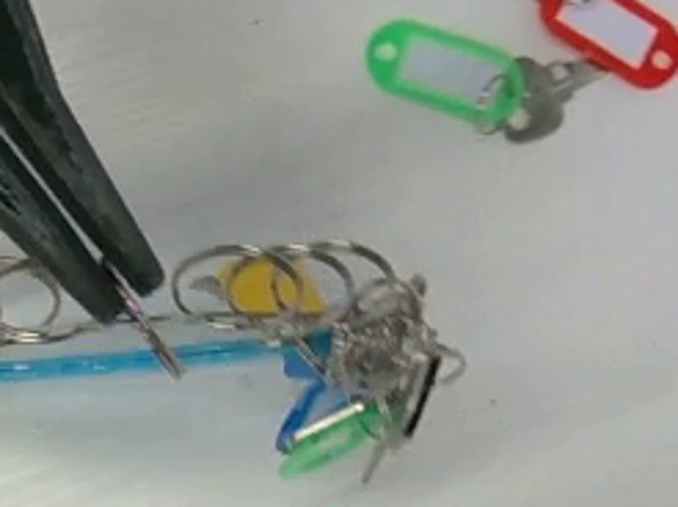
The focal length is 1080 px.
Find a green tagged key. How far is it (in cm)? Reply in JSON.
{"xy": [447, 73], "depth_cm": 32.2}
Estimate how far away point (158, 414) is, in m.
0.319
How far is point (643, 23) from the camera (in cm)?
32.5
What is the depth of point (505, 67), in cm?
32.1
